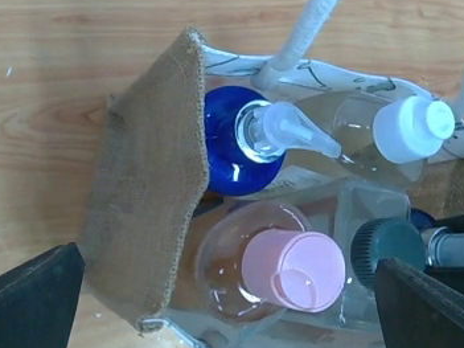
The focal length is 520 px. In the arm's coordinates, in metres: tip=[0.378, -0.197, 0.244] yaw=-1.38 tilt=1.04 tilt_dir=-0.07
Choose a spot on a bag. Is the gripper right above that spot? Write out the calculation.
Bag: pixel (152, 175)
Spot straight below the gripper: (124, 254)
Offset right in the picture ≈ 0.013 m
Offset up in the picture ≈ 0.043 m
Picture right, in the arm's axes = (cos(yaw), sin(yaw)) = (cos(-1.38), sin(-1.38)) = (0.190, -0.982)
Picture up, in the arm's axes = (-sin(yaw), cos(yaw)) = (0.982, 0.190)
Move = offset right × picture right + offset up × picture up = 0.013 × (0.190, -0.982) + 0.043 × (0.982, 0.190) = (0.045, -0.005) m
Target = tip + move = (0.378, -0.197) + (0.045, -0.005) = (0.423, -0.202) m
Length of the move = √(0.045² + (-0.005)²) = 0.045 m
Lined up (within 0.02 m)? 0.045 ≥ 0.02, so no
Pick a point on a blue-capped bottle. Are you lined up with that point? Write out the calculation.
Blue-capped bottle: pixel (251, 131)
Spot straight below the gripper: (124, 254)
Offset right in the picture ≈ 0.036 m
Offset up in the picture ≈ 0.055 m
Picture right, in the arm's axes = (cos(yaw), sin(yaw)) = (cos(-1.38), sin(-1.38)) = (0.190, -0.982)
Picture up, in the arm's axes = (-sin(yaw), cos(yaw)) = (0.982, 0.190)
Move = offset right × picture right + offset up × picture up = 0.036 × (0.190, -0.982) + 0.055 × (0.982, 0.190) = (0.061, -0.025) m
Target = tip + move = (0.378, -0.197) + (0.061, -0.025) = (0.439, -0.222) m
Length of the move = √(0.061² + (-0.025)²) = 0.066 m
Lined up (within 0.02 m)? 0.066 ≥ 0.02, so no
